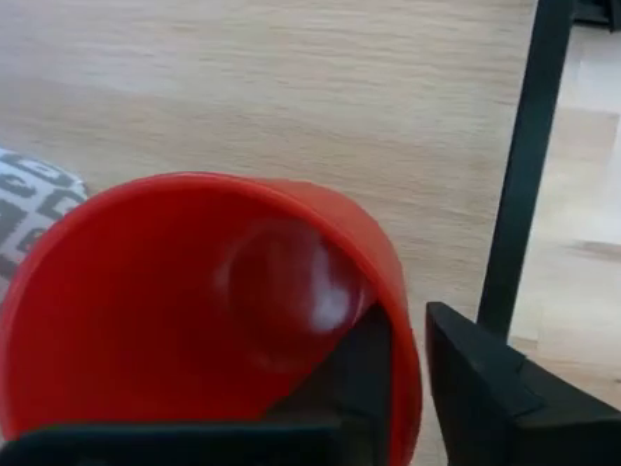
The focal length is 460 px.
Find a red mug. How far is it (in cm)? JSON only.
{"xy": [196, 256], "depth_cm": 14.5}
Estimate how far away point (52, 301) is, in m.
0.100
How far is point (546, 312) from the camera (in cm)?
33.0
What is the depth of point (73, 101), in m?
0.177
